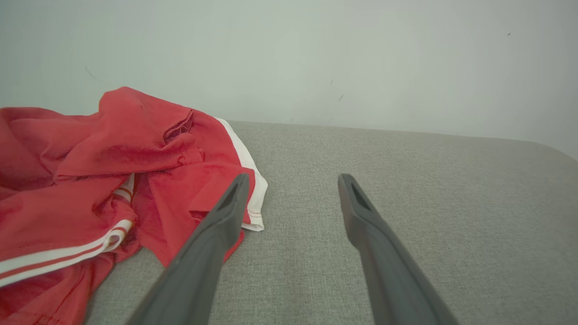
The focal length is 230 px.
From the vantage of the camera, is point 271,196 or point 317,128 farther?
point 317,128

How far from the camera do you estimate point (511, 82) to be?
0.56m

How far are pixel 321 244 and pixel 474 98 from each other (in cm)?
65.1

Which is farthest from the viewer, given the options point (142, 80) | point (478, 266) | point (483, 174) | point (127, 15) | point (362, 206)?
point (142, 80)

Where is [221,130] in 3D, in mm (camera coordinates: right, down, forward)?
(-88, -43, 296)

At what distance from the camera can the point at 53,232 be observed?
0.14 m

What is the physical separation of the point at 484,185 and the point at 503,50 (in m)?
0.45

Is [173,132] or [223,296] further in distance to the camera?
[173,132]

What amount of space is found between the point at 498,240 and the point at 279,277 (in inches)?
9.05

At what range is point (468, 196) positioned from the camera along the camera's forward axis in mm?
274

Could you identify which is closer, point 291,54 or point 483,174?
point 483,174

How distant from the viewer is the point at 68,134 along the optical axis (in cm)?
18.4

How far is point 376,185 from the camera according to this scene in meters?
0.27

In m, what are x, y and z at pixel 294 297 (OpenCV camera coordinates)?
(0.004, 0.101, 0.169)

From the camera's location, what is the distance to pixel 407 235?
21.8 cm

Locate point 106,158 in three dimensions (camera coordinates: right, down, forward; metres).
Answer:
(-0.148, -0.003, 0.178)

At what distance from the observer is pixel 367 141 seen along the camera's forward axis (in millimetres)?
372

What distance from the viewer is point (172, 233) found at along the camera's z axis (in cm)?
17.3

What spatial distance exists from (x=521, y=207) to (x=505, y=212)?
0.04 metres

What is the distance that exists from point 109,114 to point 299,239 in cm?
19.6

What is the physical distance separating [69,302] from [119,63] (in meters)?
0.49

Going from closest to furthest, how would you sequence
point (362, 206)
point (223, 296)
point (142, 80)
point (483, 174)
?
point (362, 206) < point (223, 296) < point (483, 174) < point (142, 80)

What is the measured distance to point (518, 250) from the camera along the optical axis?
21.9 centimetres
